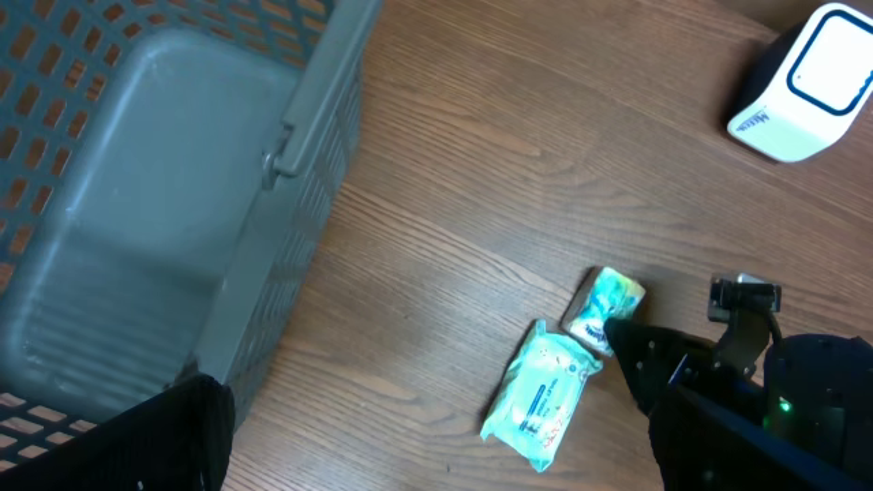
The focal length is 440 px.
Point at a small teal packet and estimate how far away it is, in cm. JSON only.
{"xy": [553, 366], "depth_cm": 42.8}
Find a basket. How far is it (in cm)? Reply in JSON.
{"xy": [180, 101], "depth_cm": 42.4}
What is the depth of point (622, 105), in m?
0.481
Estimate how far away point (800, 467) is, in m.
0.061
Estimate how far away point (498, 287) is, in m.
0.452
